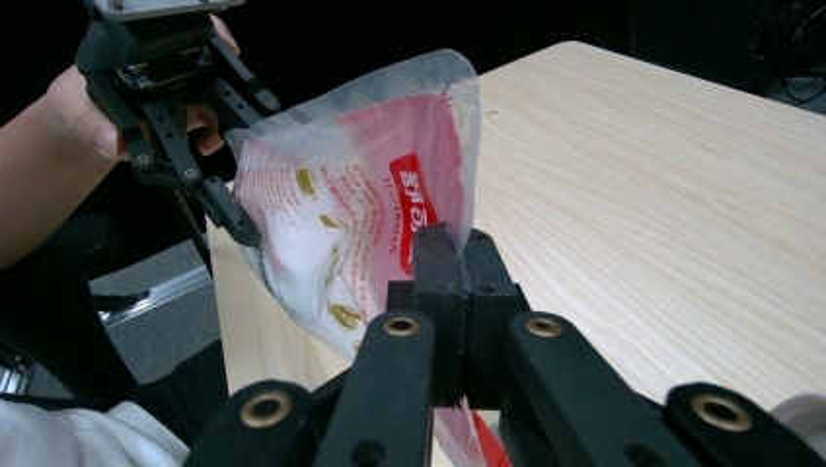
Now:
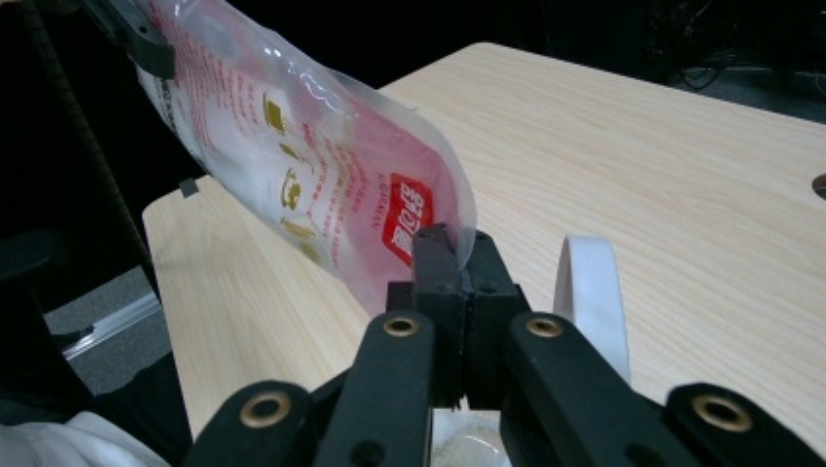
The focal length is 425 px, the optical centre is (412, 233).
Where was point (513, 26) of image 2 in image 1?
[594, 21]
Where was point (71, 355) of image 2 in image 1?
[128, 316]
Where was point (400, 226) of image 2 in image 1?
hidden
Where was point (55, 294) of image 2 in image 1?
[118, 258]
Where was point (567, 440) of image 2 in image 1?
on the gripper
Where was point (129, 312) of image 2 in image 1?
[182, 281]
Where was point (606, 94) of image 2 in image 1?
[723, 113]
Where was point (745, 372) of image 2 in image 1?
out of view
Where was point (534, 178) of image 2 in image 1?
[634, 208]
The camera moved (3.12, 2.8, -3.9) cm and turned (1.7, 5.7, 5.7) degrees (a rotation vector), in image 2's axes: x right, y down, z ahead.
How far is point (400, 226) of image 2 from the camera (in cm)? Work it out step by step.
Match in image 1: hidden, so can't triangulate
Depth ≈ 14.3 cm
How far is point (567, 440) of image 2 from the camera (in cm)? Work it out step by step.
Match in image 1: it moves with the camera, so can't triangulate
Depth ≈ 5.2 cm
